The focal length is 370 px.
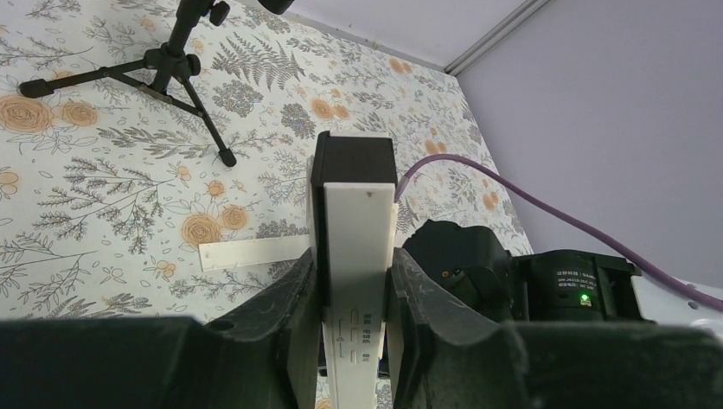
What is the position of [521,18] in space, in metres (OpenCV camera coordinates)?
(0.371, -0.432, 0.859)

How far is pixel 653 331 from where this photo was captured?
0.034 m

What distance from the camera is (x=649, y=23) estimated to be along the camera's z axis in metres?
0.703

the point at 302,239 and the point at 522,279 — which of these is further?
the point at 302,239

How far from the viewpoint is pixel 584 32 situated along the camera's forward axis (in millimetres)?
783

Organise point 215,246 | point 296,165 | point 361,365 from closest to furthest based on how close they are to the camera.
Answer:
point 361,365, point 215,246, point 296,165

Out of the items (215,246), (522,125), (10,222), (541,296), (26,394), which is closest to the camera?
(26,394)

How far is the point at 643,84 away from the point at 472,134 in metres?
0.343

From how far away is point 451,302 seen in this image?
0.292ft

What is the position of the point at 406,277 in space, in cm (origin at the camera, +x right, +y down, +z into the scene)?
(1.3, 2.1, 10.6)

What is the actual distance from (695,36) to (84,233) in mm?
960

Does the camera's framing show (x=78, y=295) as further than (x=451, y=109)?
No

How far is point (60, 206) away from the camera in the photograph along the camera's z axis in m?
0.321

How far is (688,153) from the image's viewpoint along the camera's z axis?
669 millimetres

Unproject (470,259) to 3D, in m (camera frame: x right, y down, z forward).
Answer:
(0.072, 0.037, 0.246)

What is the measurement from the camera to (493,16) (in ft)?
2.830

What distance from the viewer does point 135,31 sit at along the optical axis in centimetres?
43.9

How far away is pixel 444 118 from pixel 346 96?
11.60 inches

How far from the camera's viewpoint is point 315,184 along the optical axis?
9.3cm

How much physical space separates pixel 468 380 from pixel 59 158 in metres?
0.412

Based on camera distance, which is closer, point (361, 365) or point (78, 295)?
point (361, 365)

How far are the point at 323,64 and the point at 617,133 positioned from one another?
0.604 meters

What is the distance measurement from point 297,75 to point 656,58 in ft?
2.218
